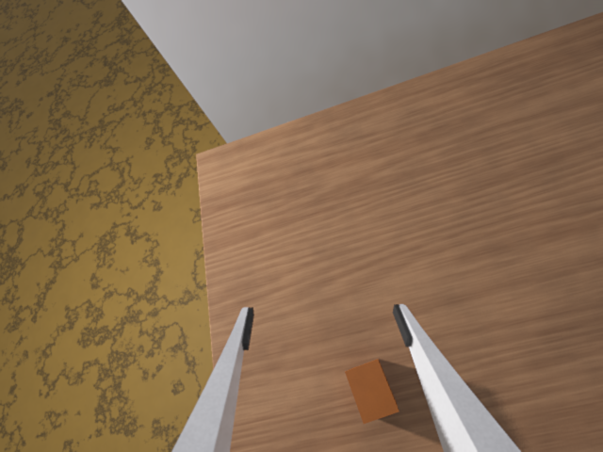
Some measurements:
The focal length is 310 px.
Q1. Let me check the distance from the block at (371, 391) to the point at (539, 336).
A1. They're about 0.5 feet apart.

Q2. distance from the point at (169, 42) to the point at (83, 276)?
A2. Around 4.3 feet.

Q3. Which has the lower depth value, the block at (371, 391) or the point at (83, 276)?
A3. The block at (371, 391), I think.

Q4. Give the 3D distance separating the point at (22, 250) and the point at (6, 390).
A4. Roughly 2.1 feet in a straight line.

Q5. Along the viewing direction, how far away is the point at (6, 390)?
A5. Roughly 4.1 feet.

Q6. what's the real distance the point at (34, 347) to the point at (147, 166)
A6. My estimate is 3.0 feet.

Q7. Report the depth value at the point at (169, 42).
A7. I'd say 1.5 feet.

